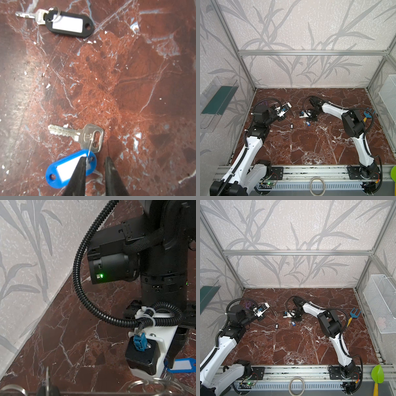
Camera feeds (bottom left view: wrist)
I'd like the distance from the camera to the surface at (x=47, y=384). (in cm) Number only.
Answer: 9.2
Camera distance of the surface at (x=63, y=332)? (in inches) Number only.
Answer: 19.4
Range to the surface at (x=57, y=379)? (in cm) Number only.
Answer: 41.2
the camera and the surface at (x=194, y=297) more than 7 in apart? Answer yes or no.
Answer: yes
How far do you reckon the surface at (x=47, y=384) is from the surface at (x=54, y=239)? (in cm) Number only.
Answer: 60.2
